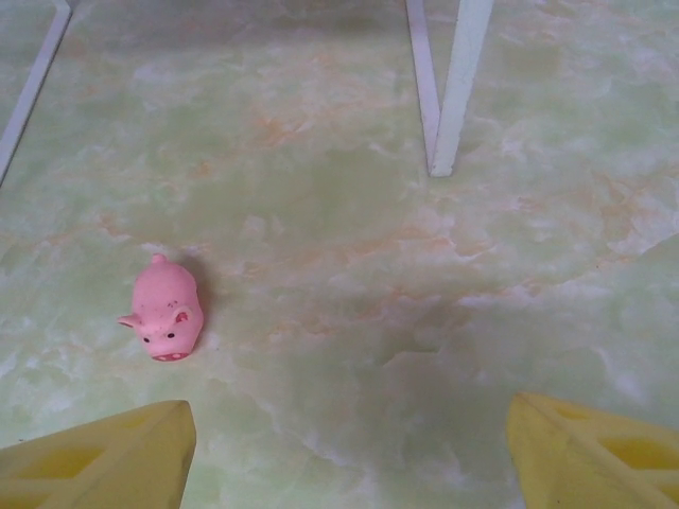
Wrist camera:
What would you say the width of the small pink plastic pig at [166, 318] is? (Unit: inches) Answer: 1.4 in wide.
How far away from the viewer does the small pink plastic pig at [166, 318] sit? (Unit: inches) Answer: The depth is 7.4 in.
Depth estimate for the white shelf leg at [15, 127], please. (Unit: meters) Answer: I'd estimate 0.282 m.
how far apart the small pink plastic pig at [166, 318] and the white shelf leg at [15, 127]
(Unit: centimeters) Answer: That's roughly 21.0 cm.
